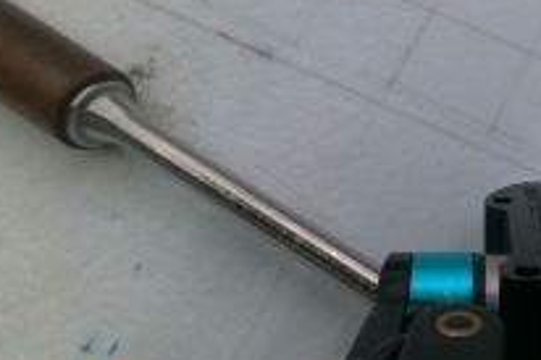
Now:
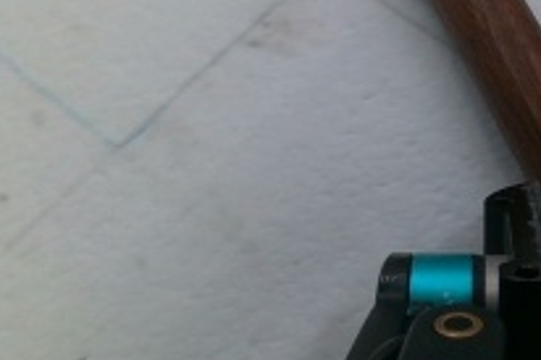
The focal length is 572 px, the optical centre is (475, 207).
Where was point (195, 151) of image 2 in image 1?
out of view
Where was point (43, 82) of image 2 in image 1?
out of view
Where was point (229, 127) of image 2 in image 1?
out of view
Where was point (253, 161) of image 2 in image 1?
out of view
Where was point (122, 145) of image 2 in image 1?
out of view
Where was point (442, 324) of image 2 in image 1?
on the gripper
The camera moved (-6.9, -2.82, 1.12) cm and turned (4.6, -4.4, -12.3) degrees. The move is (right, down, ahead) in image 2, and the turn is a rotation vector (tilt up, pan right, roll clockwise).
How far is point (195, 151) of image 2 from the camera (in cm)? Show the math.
Match in image 1: out of view, so can't triangulate
Estimated depth ≈ 11.9 cm
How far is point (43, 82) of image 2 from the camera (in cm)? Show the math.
Match in image 1: out of view, so can't triangulate
Estimated depth ≈ 12.4 cm
